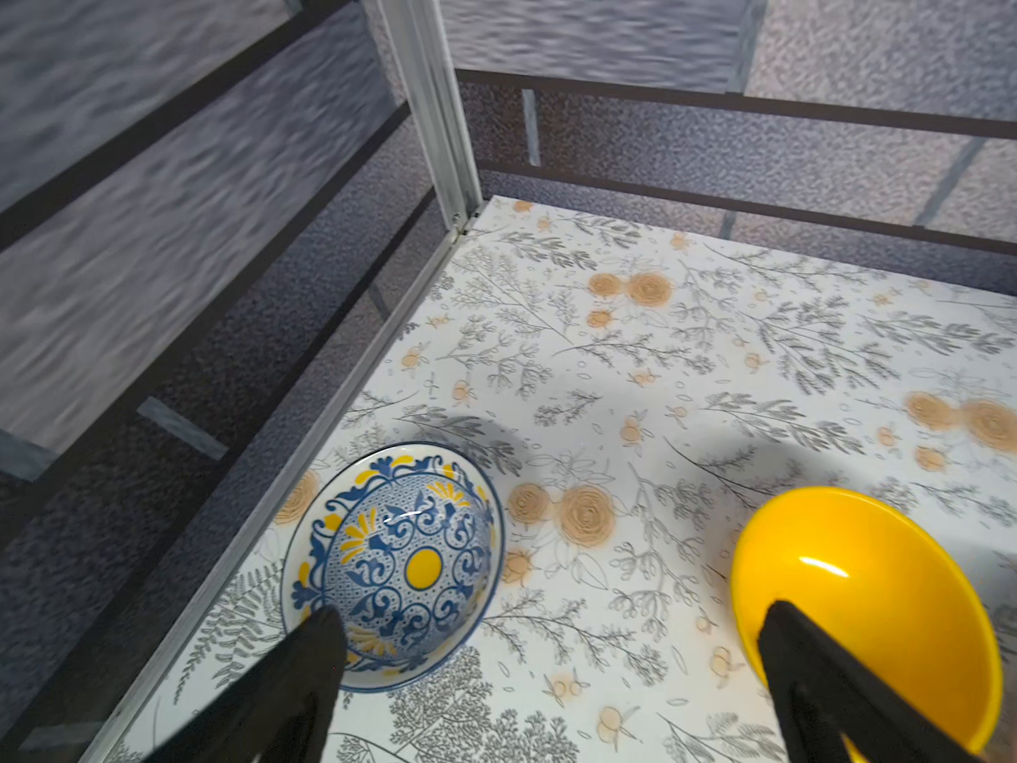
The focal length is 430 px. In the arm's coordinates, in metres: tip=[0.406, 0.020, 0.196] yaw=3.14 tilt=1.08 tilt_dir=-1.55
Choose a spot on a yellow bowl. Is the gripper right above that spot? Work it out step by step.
Yellow bowl: at (871, 613)
Spot straight below the gripper: (567, 669)
Offset right in the picture ≈ 0.168 m
Offset up in the picture ≈ 0.021 m
Picture right, in the arm's axes = (cos(yaw), sin(yaw)) = (cos(3.14), sin(3.14)) = (-1.000, 0.002)
Picture up, in the arm's axes = (-sin(yaw), cos(yaw)) = (-0.002, -1.000)
Move = offset right × picture right + offset up × picture up = 0.168 × (-1.000, 0.002) + 0.021 × (-0.002, -1.000) = (-0.168, -0.021) m
Target = tip + move = (0.406, 0.020) + (-0.168, -0.021) = (0.238, -0.001) m
Length of the move = √((-0.168)² + (-0.021)²) = 0.169 m
Lined up (within 0.02 m)? 0.169 ≥ 0.02, so no
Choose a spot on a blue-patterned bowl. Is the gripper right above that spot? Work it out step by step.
Blue-patterned bowl: at (394, 570)
Spot straight below the gripper: (567, 669)
Offset right in the picture ≈ -0.108 m
Offset up in the picture ≈ 0.050 m
Picture right, in the arm's axes = (cos(yaw), sin(yaw)) = (cos(3.14), sin(3.14)) = (-1.000, 0.002)
Picture up, in the arm's axes = (-sin(yaw), cos(yaw)) = (-0.002, -1.000)
Move = offset right × picture right + offset up × picture up = -0.108 × (-1.000, 0.002) + 0.050 × (-0.002, -1.000) = (0.108, -0.050) m
Target = tip + move = (0.406, 0.020) + (0.108, -0.050) = (0.514, -0.030) m
Length of the move = √(0.108² + (-0.050)²) = 0.119 m
Lined up (within 0.02 m)? 0.119 ≥ 0.02, so no
